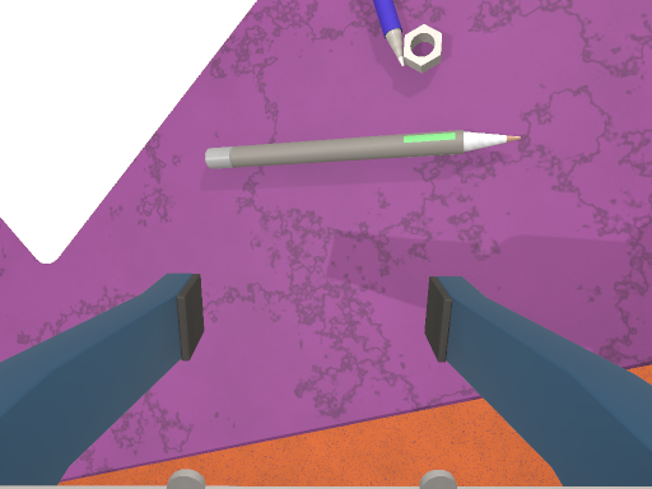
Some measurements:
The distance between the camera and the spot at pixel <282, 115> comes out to 22.2 cm.
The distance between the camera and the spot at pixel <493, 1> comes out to 19.9 cm.
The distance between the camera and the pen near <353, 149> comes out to 20.2 cm.
